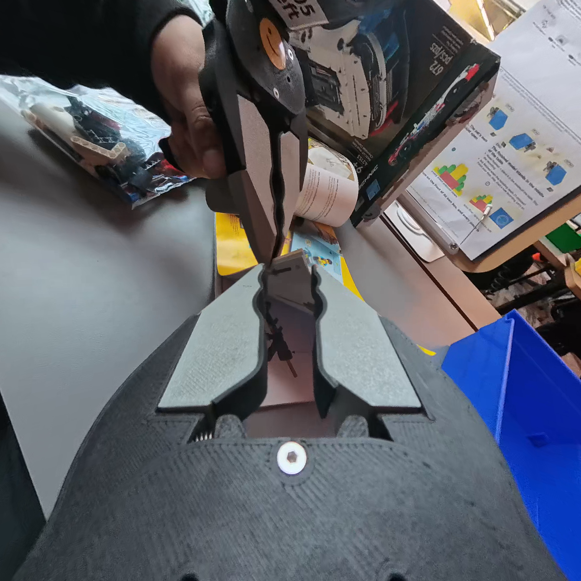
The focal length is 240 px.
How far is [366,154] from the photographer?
42.6 cm

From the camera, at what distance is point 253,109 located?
147 mm

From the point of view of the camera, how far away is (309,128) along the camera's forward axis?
0.463 meters

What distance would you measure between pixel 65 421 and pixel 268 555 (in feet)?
0.584

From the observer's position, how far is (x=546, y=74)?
1.333 feet

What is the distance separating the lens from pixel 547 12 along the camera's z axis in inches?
16.13

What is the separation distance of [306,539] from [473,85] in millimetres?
432

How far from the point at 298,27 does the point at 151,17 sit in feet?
0.327

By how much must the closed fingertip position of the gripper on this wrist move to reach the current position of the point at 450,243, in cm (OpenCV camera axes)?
(29.0, -7.1, 29.0)

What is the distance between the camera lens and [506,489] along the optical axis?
49 millimetres

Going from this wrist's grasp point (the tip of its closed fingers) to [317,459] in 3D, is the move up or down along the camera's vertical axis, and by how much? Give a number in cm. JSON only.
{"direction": "down", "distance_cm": 4.8}

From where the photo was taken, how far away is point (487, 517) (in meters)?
0.043

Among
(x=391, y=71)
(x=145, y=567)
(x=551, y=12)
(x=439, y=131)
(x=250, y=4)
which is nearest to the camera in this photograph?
(x=145, y=567)

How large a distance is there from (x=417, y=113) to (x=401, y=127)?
27 mm

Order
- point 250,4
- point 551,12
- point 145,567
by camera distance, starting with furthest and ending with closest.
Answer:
point 551,12
point 250,4
point 145,567

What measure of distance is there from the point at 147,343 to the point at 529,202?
603 millimetres

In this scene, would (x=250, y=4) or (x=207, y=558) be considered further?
(x=250, y=4)

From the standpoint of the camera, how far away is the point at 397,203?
0.623 meters

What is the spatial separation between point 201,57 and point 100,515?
229 mm

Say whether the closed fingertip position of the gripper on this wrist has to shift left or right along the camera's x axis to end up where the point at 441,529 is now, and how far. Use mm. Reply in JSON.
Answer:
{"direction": "right", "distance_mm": 26}

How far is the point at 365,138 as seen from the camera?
41.6cm

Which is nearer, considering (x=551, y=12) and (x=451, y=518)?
(x=451, y=518)

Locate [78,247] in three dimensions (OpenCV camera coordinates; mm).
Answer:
(-177, -36, 204)

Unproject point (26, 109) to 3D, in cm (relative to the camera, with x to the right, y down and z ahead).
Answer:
(-25.0, -17.1, 23.1)

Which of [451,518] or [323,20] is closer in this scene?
[451,518]

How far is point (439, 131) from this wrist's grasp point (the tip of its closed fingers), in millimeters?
326

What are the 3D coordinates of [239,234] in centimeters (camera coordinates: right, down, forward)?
(-6.1, -6.7, 29.3)
